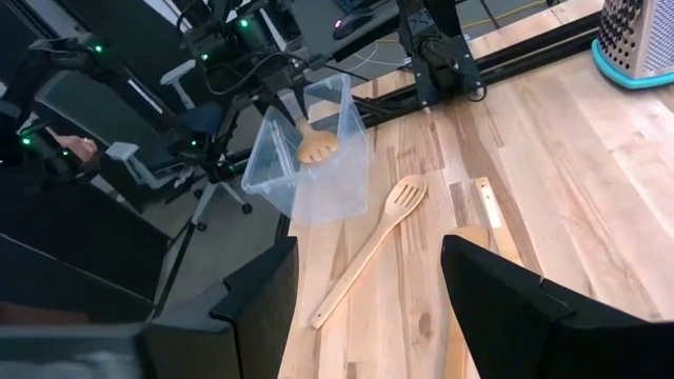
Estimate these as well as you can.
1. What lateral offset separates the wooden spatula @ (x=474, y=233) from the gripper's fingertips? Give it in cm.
17.8 right
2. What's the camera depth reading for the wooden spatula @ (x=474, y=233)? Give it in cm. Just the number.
49.3
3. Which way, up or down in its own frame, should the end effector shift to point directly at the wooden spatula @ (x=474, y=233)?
down
